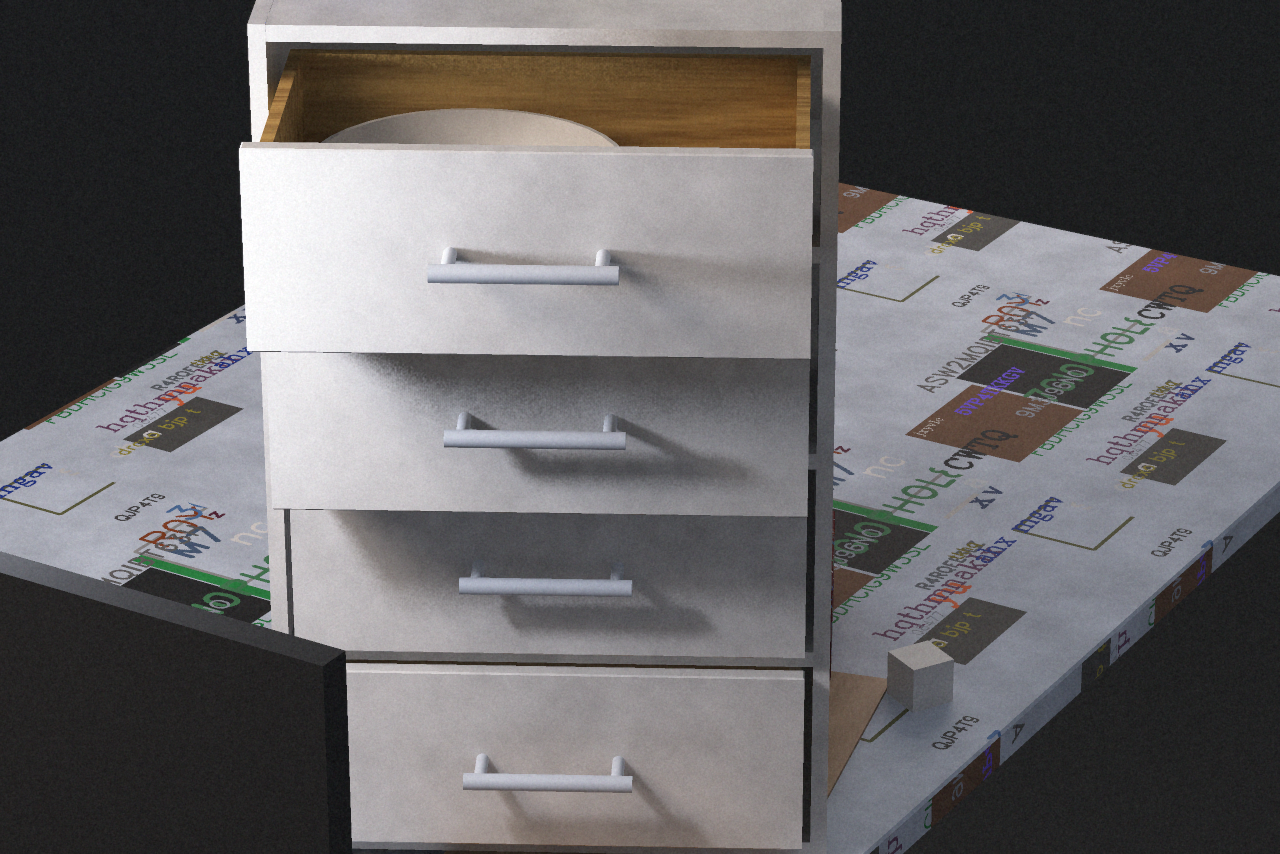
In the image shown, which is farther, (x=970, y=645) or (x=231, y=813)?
(x=970, y=645)

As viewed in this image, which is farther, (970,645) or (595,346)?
(970,645)

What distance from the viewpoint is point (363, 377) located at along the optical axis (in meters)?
2.61

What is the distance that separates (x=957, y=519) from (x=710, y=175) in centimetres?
89.5

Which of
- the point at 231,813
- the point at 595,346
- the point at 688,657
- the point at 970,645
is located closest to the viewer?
the point at 231,813

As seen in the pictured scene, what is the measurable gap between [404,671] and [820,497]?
0.948ft

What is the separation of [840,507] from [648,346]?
33.14 inches

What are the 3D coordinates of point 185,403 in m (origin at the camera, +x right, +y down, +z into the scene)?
(-0.363, -0.019, 3.507)

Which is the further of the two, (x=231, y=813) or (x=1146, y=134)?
(x=1146, y=134)

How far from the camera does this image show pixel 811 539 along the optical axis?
2930 mm

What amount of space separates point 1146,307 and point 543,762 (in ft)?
3.45

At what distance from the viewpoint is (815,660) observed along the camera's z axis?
2782 mm

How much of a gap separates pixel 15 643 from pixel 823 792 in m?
0.69

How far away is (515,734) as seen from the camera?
9.185ft

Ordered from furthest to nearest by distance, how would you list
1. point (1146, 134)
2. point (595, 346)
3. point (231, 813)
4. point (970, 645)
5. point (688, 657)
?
point (1146, 134) > point (970, 645) > point (688, 657) > point (595, 346) > point (231, 813)

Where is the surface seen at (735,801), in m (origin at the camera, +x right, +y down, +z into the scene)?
(0.061, 0.240, 2.813)

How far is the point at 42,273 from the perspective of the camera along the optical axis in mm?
5993

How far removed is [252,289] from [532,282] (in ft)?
0.55

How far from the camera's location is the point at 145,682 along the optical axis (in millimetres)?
2276

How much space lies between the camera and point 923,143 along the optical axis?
644.6cm

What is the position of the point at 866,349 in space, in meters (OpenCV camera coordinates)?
(0.186, -0.064, 3.604)

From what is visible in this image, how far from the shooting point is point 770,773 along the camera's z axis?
280.4cm

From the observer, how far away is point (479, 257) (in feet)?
8.16
